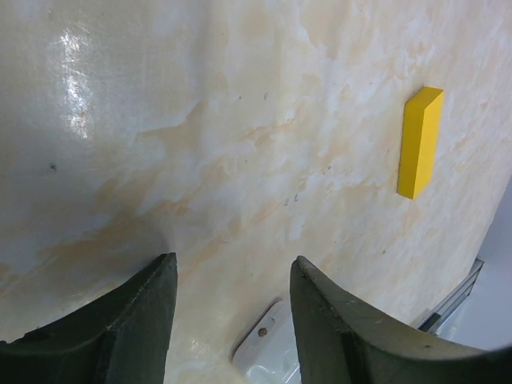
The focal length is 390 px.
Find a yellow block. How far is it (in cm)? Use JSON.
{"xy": [422, 112], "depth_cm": 23.9}
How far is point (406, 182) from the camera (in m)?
0.278
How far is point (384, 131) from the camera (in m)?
0.237
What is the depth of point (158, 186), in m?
0.135
